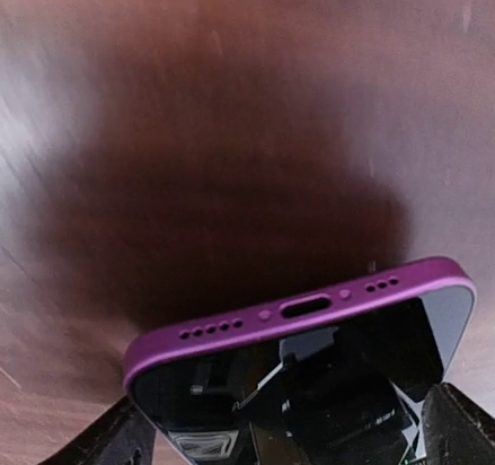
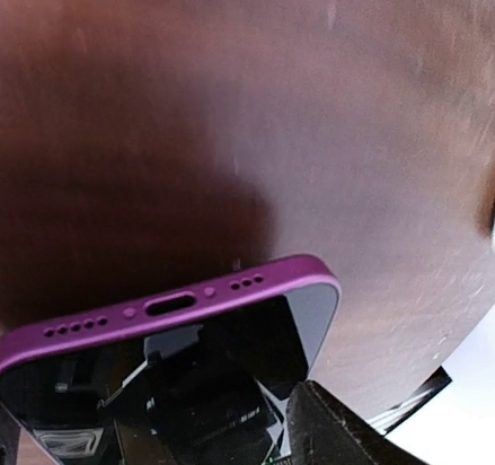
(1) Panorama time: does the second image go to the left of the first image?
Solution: no
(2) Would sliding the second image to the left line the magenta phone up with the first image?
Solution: no
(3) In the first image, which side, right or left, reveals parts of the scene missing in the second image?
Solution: left
